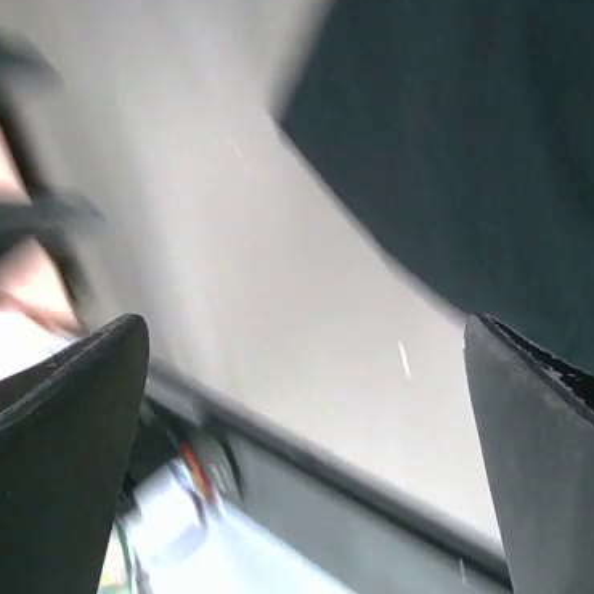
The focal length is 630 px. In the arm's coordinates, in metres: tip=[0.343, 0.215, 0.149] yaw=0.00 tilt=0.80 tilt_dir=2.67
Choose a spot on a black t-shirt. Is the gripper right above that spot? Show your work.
Black t-shirt: pixel (580, 92)
Going straight down, the gripper lands at: (540, 167)
Error right in the image ≈ 0.008 m
Error up in the image ≈ 0.031 m
Image right, in the arm's axes = (cos(yaw), sin(yaw)) = (cos(0.00), sin(0.00)) = (1.000, 0.000)
Image up, in the arm's axes = (-sin(yaw), cos(yaw)) = (0.000, 1.000)
Move = error right × image right + error up × image up = 0.008 × (1.000, 0.000) + 0.031 × (0.000, 1.000) = (0.008, 0.031) m
Goal = tip + move = (0.343, 0.215) + (0.008, 0.031) = (0.351, 0.246) m
Distance to move = √(0.008² + 0.031²) = 0.032 m
Lined up (within 0.02 m)? 0.032 ≥ 0.02, so no
